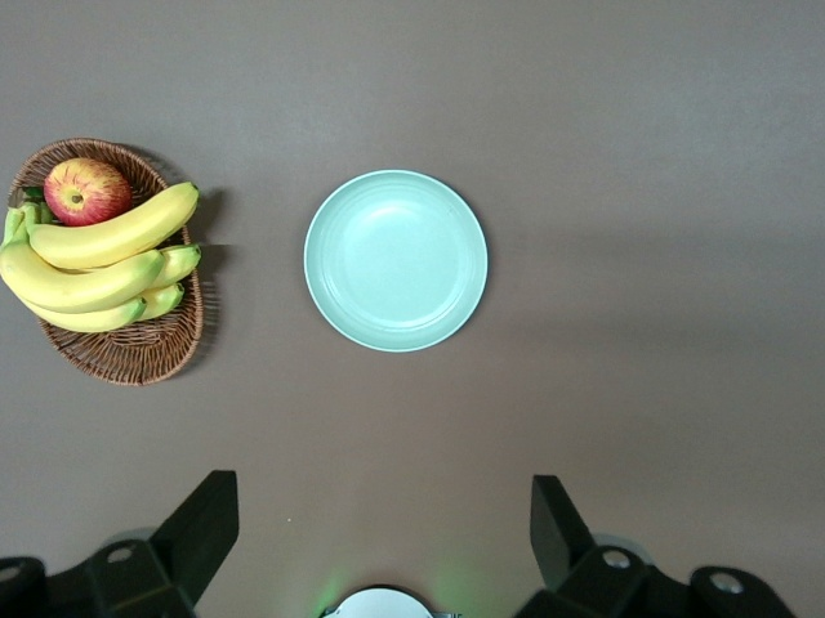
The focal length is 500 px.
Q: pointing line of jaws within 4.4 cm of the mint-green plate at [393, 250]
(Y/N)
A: N
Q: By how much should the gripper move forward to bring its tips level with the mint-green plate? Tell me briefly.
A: 40.4 cm or so.
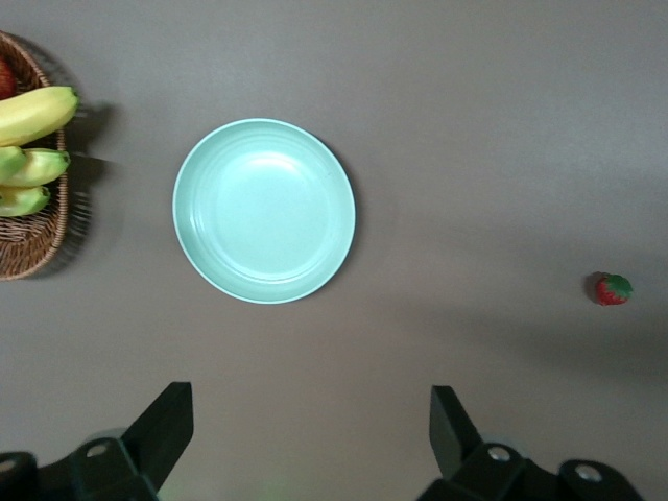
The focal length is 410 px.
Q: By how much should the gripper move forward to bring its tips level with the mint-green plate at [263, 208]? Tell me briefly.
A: 29.8 cm or so.
